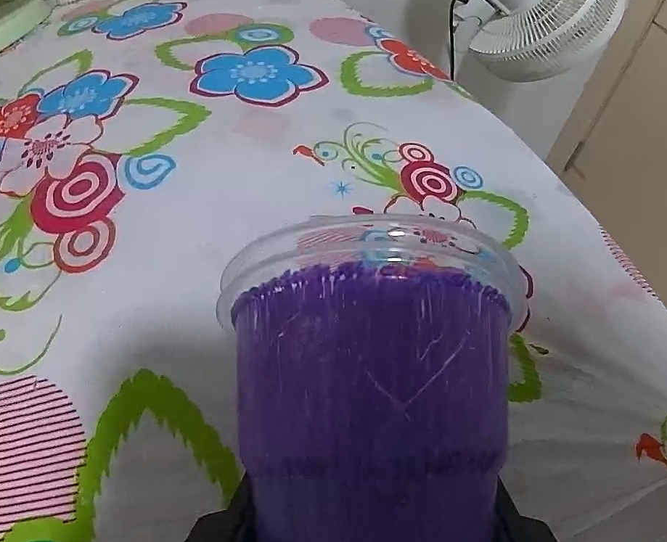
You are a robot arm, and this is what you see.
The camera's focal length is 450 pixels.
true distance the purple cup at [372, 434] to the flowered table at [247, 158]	0.163 m
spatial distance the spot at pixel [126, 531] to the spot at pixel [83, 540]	0.016 m
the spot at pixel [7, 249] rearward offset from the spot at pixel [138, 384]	0.030 m
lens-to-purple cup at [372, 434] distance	0.073 m
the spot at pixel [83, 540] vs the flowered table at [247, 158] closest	The spot at pixel [83, 540]
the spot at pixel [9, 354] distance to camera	0.136 m
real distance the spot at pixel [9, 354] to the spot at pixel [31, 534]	0.068 m
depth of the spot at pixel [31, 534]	0.099 m
